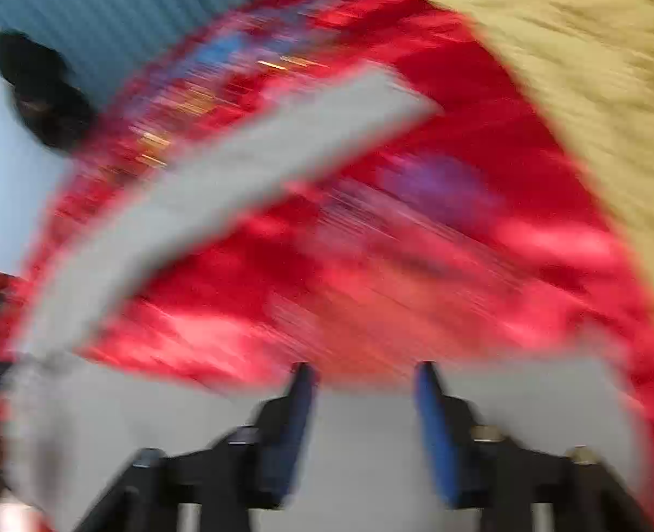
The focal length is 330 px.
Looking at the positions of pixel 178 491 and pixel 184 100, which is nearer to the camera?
pixel 178 491

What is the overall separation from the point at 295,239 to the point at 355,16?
1.575ft

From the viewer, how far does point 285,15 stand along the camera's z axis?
2.122 feet

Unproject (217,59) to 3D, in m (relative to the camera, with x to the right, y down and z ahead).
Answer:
(-0.257, -0.465, 0.624)

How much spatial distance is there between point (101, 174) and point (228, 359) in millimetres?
581

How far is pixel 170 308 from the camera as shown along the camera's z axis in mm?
247

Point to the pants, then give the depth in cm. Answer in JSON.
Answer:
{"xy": [369, 482], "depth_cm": 12.9}

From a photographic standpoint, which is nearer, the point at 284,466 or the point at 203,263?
the point at 284,466

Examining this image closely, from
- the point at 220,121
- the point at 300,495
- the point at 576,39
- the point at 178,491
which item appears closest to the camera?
the point at 178,491

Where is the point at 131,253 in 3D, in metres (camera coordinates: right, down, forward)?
(-0.212, -0.016, 0.317)

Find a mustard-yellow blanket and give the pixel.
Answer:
[629,103]

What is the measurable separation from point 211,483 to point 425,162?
0.224m

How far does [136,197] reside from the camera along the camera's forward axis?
390mm

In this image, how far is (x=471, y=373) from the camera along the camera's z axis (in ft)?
0.456

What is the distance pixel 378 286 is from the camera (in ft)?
0.607

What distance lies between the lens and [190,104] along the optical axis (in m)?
0.505

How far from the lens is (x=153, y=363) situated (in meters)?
0.224

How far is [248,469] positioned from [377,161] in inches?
8.71

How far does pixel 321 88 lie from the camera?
0.344 meters
